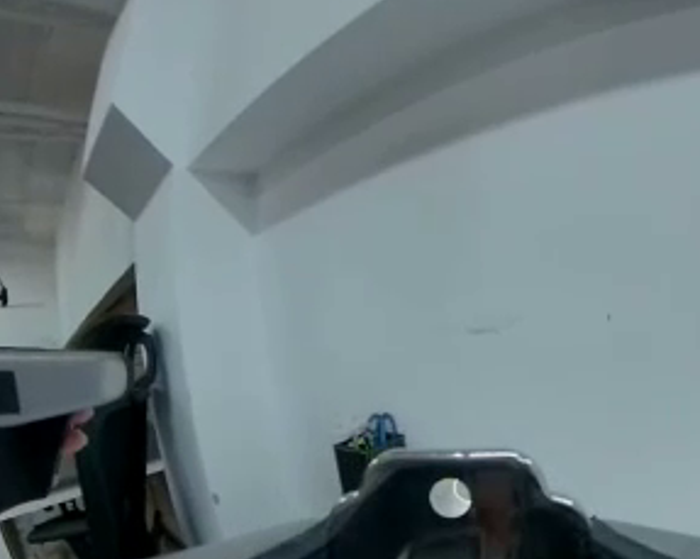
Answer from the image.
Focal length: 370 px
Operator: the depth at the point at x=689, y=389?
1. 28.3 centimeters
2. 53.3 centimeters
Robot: 1
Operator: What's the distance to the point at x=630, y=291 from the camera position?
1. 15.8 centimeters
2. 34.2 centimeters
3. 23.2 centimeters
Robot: 2
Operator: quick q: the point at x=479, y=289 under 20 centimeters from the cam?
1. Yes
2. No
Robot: 2
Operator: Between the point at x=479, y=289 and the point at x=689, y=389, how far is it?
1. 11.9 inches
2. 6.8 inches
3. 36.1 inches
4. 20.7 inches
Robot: 1
